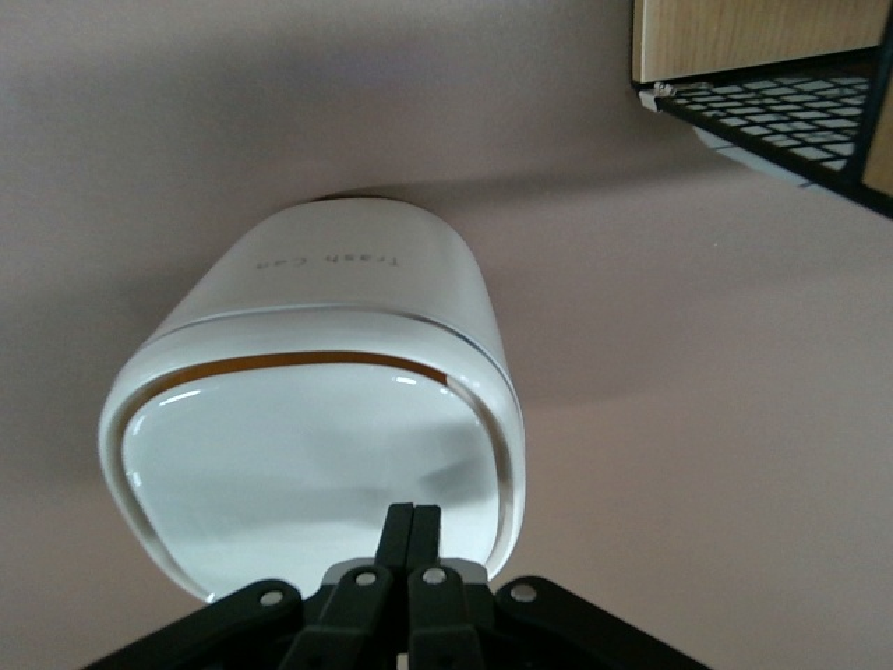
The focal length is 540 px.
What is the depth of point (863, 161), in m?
0.109
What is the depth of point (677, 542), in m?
0.409
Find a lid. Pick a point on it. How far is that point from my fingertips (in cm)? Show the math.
Where the fingertips would meet: pixel (418, 520), depth ≈ 15.5 cm
Lid: pixel (265, 473), depth ≈ 16.1 cm
Forward = object depth - fingertip depth = 16.1 - 15.5 = 0.6 cm
Right of the fingertips ≈ -4.6 cm
Down from the fingertips ≈ -1.2 cm
Distance = √(forward² + right² + down²) = √(0.6² + (-4.6)² + (-1.2)²) = 4.8 cm
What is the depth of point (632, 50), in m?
0.227
